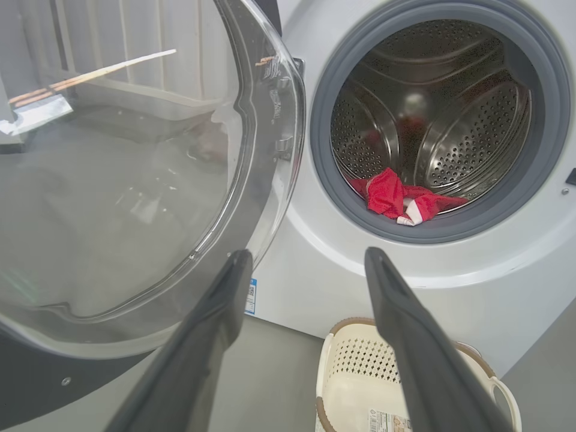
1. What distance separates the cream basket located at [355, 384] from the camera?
Its depth is about 0.540 meters.
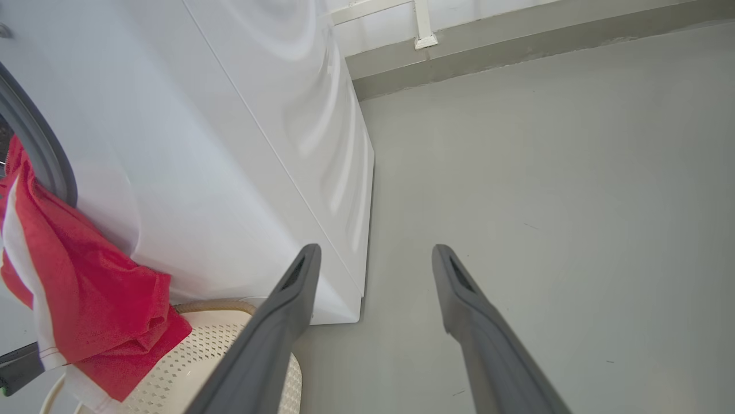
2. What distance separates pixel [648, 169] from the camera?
Its depth is about 0.440 meters.
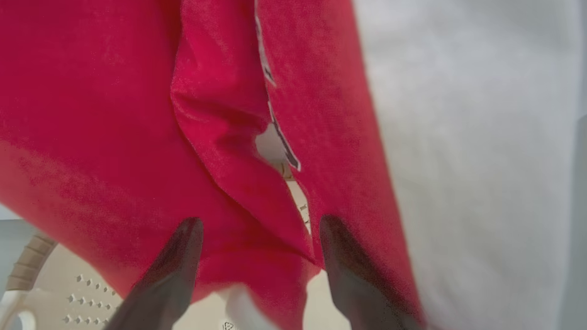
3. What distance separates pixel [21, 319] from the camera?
Its depth is about 0.158 meters.
